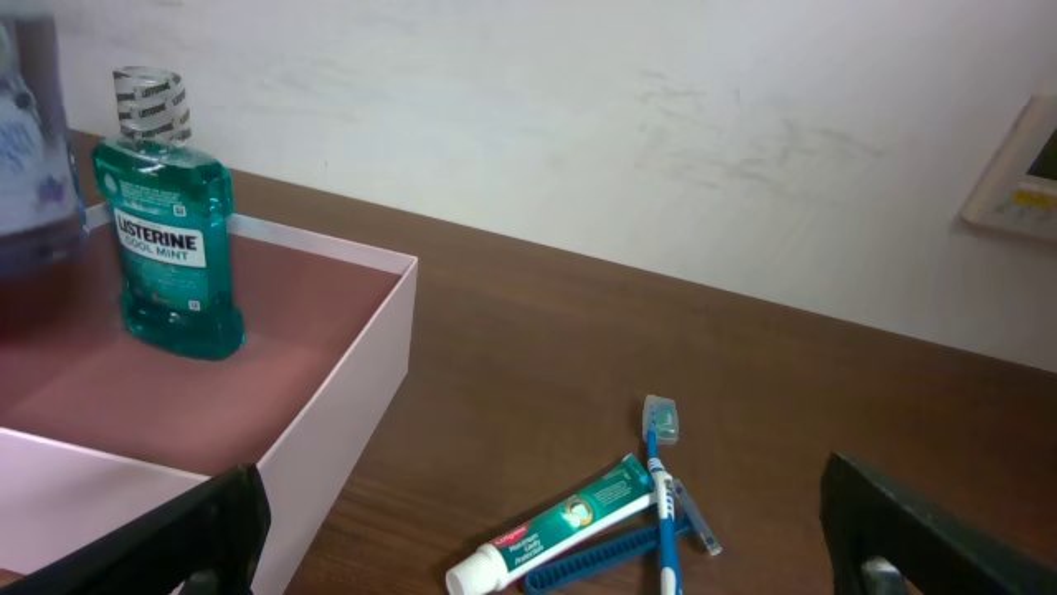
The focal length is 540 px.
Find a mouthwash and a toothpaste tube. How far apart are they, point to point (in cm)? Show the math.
Mouthwash: at (162, 182), depth ≈ 29.2 cm
Toothpaste tube: at (618, 495), depth ≈ 30.9 cm
Difference across the image ≈ 30.9 cm
Depth difference = 30.9 - 29.2 = 1.7 cm
Distance = √(difference across the image² + depth difference²) = √(30.9² + 1.7²) = 30.9 cm
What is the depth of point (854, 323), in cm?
61.8
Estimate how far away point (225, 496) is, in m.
0.083
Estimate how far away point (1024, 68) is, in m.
0.482
